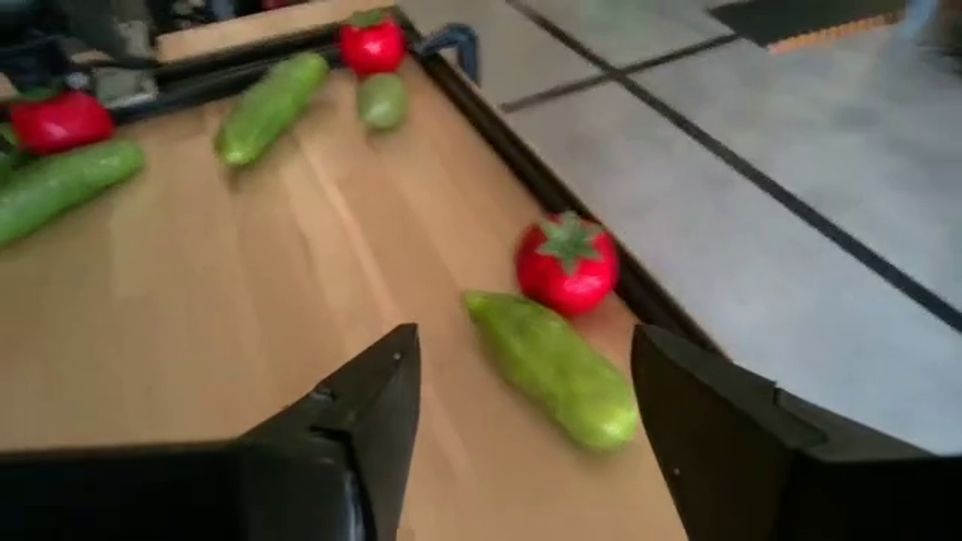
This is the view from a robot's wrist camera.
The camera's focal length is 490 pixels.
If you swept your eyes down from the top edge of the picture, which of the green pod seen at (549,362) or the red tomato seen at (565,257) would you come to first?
the red tomato
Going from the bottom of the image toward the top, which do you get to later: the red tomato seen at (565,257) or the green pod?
the red tomato
